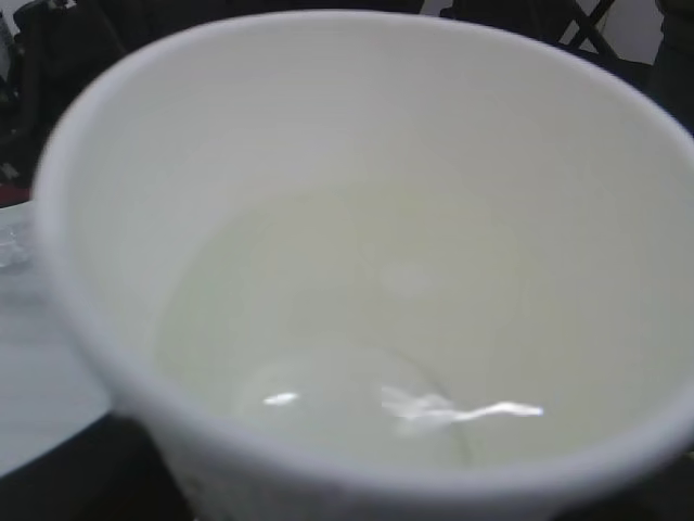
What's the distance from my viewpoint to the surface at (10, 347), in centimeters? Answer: 25.5 centimeters
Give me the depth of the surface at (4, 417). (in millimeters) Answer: 224 millimeters
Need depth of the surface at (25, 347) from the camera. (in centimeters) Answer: 25.6 centimeters
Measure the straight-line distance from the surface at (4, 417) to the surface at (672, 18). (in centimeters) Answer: 40.5 centimeters
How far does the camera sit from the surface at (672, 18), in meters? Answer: 0.318 meters
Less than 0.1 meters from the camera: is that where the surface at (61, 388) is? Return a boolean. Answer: false
